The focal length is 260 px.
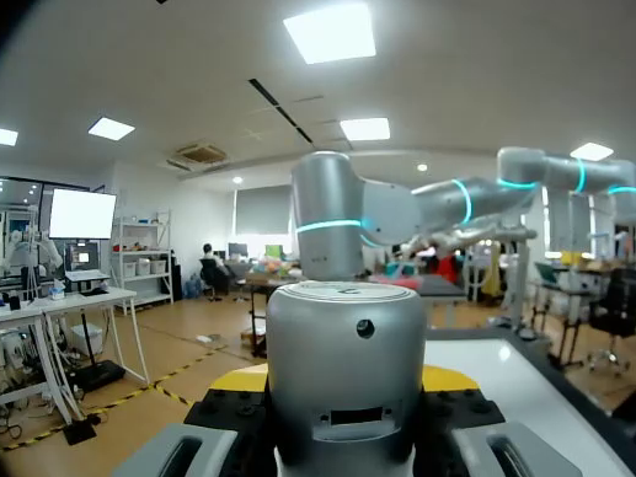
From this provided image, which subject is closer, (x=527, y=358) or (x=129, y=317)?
(x=527, y=358)

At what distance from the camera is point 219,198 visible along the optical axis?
5797 mm

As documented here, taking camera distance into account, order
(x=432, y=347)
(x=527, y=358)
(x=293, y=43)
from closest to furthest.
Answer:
(x=527, y=358), (x=432, y=347), (x=293, y=43)

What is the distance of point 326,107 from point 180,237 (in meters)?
3.892

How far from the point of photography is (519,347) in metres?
0.538

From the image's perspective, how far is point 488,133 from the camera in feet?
9.182

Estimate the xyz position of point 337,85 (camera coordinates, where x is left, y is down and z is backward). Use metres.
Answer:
(-0.154, -1.541, -2.291)

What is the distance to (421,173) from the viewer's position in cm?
456.4

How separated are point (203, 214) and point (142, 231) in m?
1.587

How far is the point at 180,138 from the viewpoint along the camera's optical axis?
3.214 metres

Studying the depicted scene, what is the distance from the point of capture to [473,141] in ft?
10.351

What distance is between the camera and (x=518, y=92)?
1.756 metres

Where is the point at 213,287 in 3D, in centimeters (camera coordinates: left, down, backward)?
(213.4, 94.5, -492.4)

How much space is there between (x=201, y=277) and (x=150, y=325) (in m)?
2.220

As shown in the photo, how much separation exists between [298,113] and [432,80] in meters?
1.589

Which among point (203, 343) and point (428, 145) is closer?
point (203, 343)

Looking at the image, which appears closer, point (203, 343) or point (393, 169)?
point (203, 343)

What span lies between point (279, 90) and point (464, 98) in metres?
1.945

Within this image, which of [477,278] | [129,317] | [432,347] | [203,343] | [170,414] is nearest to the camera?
[432,347]

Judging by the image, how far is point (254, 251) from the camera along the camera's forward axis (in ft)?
17.535

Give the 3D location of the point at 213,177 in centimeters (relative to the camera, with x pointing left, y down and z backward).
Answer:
(214.3, -124.6, -492.1)

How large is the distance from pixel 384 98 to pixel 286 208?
10.423 feet

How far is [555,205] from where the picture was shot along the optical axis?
3367 millimetres
